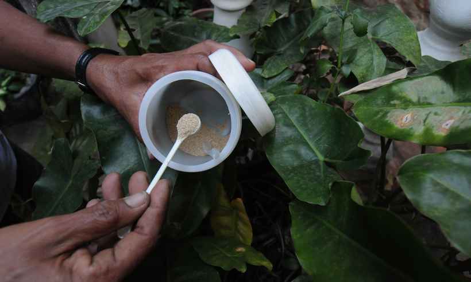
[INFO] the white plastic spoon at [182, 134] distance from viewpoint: 33 centimeters
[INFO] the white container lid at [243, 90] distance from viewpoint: 29 centimeters
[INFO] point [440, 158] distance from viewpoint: 26 centimeters
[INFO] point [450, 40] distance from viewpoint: 40 centimeters
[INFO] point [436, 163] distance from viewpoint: 26 centimeters
